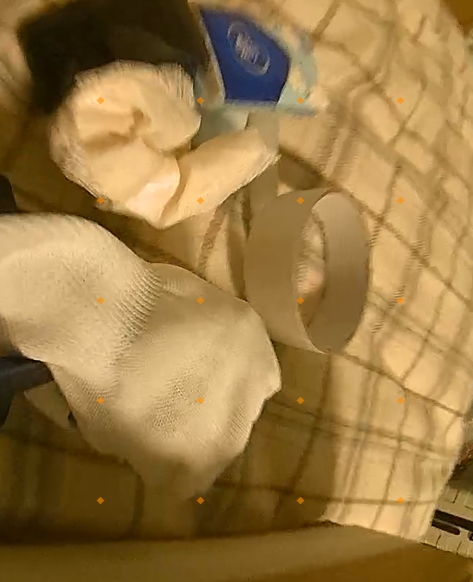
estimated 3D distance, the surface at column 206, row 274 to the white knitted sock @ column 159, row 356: 4 inches
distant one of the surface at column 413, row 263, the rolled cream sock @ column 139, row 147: The surface at column 413, row 263
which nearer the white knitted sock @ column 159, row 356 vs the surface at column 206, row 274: The white knitted sock @ column 159, row 356
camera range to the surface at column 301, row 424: 9 inches
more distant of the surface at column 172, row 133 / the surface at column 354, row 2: The surface at column 354, row 2
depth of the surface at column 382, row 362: 11 inches
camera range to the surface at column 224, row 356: 5 inches
